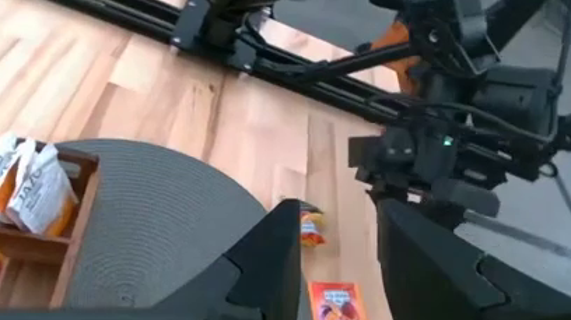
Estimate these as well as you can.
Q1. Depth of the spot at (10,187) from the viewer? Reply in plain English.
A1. Judging by eye, the spot at (10,187) is 0.361m from the camera.

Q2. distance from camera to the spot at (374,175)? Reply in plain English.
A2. Seen from the camera, the spot at (374,175) lies at a depth of 0.494m.

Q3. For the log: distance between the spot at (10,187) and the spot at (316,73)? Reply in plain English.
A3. Between the spot at (10,187) and the spot at (316,73), the distance is 0.452m.

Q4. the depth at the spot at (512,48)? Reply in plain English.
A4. The z-distance from the camera to the spot at (512,48) is 3.706m.

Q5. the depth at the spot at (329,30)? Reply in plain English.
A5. The distance from the camera to the spot at (329,30) is 2.656m.

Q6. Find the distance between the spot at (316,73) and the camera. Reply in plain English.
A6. Seen from the camera, the spot at (316,73) lies at a depth of 0.693m.

